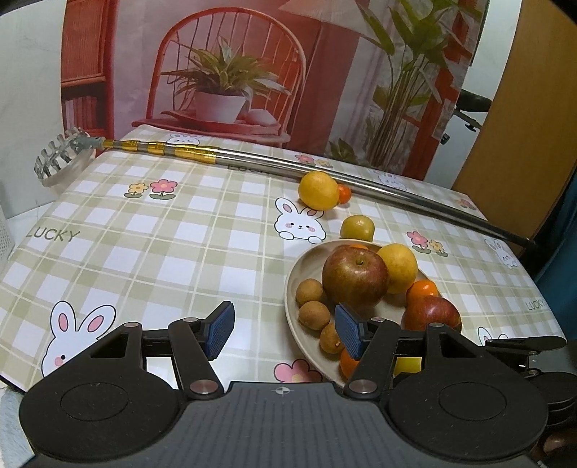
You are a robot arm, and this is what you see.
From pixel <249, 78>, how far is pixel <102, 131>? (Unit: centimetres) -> Roughly 46.6 centimeters
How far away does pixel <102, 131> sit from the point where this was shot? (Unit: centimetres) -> Roughly 62.5 centimeters
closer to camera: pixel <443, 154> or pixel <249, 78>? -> Pixel <249, 78>
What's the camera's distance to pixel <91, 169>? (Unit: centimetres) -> Roughly 36.5 centimeters
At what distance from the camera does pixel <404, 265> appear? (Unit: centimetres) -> Roughly 26.9 centimeters
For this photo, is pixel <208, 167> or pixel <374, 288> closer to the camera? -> Pixel <374, 288>
